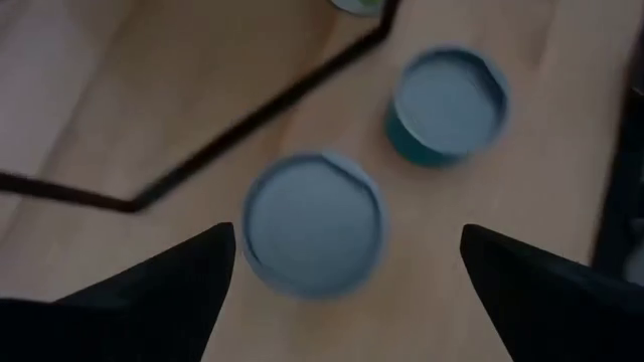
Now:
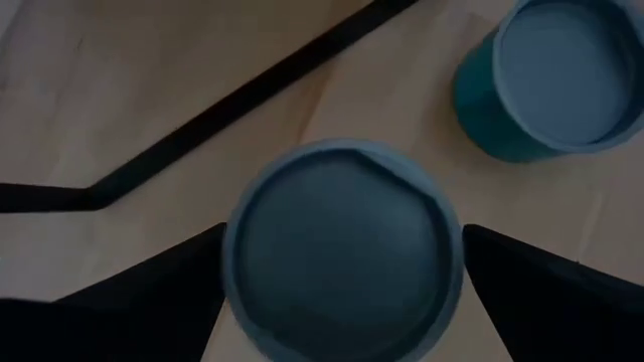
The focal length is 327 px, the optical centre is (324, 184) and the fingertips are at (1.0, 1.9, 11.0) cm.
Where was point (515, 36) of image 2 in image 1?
[413, 83]
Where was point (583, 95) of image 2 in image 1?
[468, 115]
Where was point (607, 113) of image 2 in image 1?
[486, 125]
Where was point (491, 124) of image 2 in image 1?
[405, 141]
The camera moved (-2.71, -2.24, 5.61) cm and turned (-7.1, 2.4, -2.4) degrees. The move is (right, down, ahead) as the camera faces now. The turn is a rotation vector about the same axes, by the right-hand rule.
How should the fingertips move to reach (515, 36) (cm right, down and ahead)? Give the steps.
In image 1: (413, 83)
Lens distortion: small
Without the rotation = (413, 83) rotated by (7.1, -2.4, 2.4) degrees = (407, 42)
Parallax in x = 407 - 515 = -108 px
Pixels from centre = 407 - 324 = 83 px
Depth = (focal length * move right - pixels from centre * move ahead) / parallax = (327 * (-2.71) - 83 * 5.61) / (-108) = (-886.17 - 465.63) / (-108) = -1351.8 / (-108) = 12.5 cm
Right of the camera = (x - centre x) * depth / focal length = (515 - 324) * 12.5 / 327 = 7.3 cm
Down from the camera = (y - centre y) * depth / focal length = (36 - 184) * 12.5 / 327 = -5.7 cm
Offset = (right, down, depth) - fingertips = (7.3, -5.7, 12.5) - (1.0, 1.9, 11.0) = (6.3, -7.6, 1.5) cm
Between the fingers? no
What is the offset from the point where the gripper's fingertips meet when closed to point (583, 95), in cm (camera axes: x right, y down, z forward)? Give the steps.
In image 1: (468, 115)
Lens distortion: small
Without the rotation = (468, 115) rotated by (7.1, -2.4, 2.4) degrees = (460, 79)
Parallax in x = 460 - 583 = -123 px
Pixels from centre = 460 - 324 = 136 px
Depth = (focal length * move right - pixels from centre * move ahead) / parallax = (327 * (-2.71) - 136 * 5.61) / (-123) = (-886.17 - 762.96) / (-123) = -1649.13 / (-123) = 13.4 cm
Right of the camera ≈ 10.8 cm
Down from the camera ≈ -3.7 cm
Offset = (right, down, depth) - fingertips = (10.8, -3.7, 13.4) - (1.0, 1.9, 11.0) = (9.8, -5.6, 2.4) cm
Between the fingers? no
